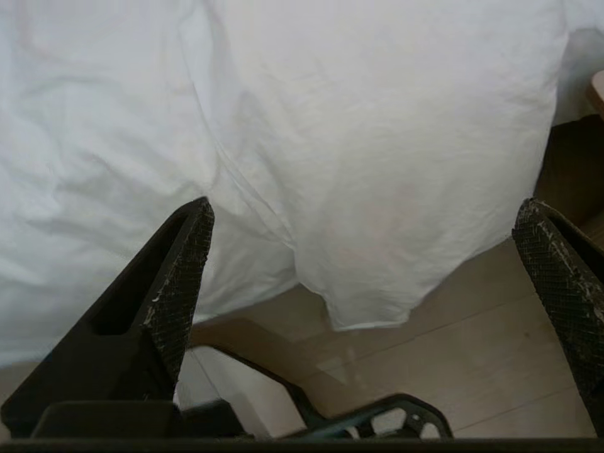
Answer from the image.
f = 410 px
the surface at (526,341) compared to the surface at (382,412), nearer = The surface at (382,412).
distance camera to the surface at (506,377) = 830 mm.
the surface at (463,94) ↔ the surface at (429,44) distance = 60 mm.
the surface at (421,84) depth from viewpoint = 393 mm.
lens-to-surface at (429,44) distance = 382 mm.
the surface at (526,341) to the surface at (474,357) straight line = 119 mm.
